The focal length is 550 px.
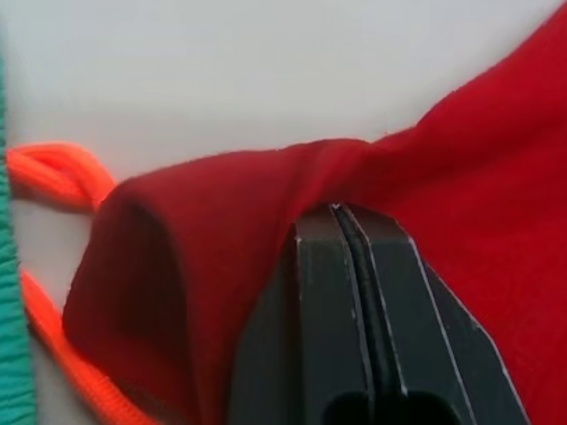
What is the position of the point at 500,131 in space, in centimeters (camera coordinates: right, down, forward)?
(4.3, -1.6, 10.9)

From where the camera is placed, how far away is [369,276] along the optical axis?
0.068m

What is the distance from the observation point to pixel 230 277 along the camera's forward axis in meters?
0.077

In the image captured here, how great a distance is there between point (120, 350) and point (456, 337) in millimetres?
50

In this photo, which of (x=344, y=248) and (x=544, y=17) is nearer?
(x=344, y=248)

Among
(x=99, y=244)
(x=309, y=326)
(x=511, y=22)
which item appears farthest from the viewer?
(x=511, y=22)

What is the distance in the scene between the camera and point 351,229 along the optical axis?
75mm

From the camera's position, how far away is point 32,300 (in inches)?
3.48

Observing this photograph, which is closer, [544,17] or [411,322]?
[411,322]

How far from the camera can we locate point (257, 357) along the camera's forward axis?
6.1 centimetres

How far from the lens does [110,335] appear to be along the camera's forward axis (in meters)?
0.086

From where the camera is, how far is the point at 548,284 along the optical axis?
0.096 m

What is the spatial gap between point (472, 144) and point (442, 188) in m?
0.013

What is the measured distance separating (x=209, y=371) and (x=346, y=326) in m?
0.020

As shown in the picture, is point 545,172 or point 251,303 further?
point 545,172

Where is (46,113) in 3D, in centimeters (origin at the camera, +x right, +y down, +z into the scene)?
(-5.0, -2.1, 11.4)

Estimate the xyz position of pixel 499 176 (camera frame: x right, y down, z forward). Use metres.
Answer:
(0.041, -0.007, 0.104)

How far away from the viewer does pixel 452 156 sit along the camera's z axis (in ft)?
0.342

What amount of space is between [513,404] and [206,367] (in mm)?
37

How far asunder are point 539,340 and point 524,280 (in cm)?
1.0

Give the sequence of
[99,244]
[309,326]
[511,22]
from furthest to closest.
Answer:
[511,22], [99,244], [309,326]

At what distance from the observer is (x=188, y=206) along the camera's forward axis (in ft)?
0.264

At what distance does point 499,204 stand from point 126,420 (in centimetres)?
7.4
